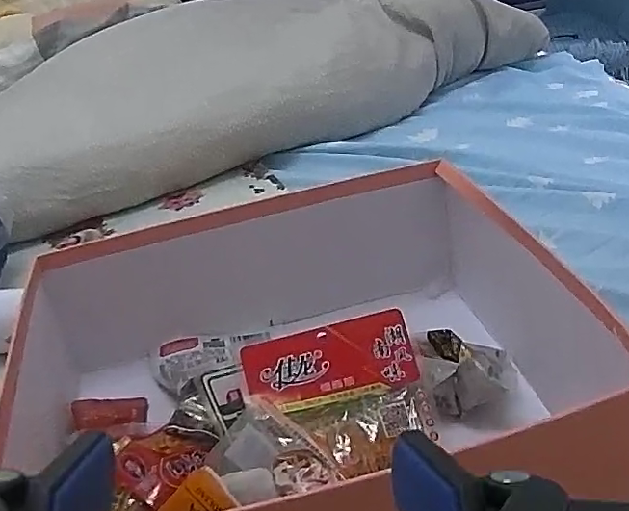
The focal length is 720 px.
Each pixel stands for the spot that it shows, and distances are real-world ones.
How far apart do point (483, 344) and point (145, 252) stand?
27.1 cm

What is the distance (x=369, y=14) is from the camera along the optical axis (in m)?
0.999

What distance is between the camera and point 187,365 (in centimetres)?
52.8

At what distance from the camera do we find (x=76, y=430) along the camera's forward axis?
0.506 m

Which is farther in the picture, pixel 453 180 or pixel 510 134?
pixel 510 134

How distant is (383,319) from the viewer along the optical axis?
1.424ft

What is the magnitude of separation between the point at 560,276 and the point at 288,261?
0.236m

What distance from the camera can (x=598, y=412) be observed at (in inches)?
11.92

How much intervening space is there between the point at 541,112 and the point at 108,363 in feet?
2.200

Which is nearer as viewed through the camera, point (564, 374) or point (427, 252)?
point (564, 374)

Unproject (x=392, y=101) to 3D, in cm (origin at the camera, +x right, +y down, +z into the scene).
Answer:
(10.7, -20.8, 94.8)

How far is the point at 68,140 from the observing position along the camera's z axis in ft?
2.737

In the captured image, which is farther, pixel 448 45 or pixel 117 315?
pixel 448 45

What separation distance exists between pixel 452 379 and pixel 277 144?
1.633 feet

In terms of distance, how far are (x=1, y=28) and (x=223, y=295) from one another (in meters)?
0.887

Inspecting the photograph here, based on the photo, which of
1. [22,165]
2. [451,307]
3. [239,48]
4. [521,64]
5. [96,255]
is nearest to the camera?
[96,255]

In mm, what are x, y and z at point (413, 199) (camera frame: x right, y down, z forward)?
(80, -45, 574)

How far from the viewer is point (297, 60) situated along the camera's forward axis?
92.7 centimetres

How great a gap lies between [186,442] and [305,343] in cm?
10.8

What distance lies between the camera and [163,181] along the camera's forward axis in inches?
32.86

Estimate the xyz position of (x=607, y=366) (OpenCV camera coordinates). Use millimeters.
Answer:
(163, 60, 370)

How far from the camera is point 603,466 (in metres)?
0.322

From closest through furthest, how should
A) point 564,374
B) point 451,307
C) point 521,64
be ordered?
point 564,374 → point 451,307 → point 521,64
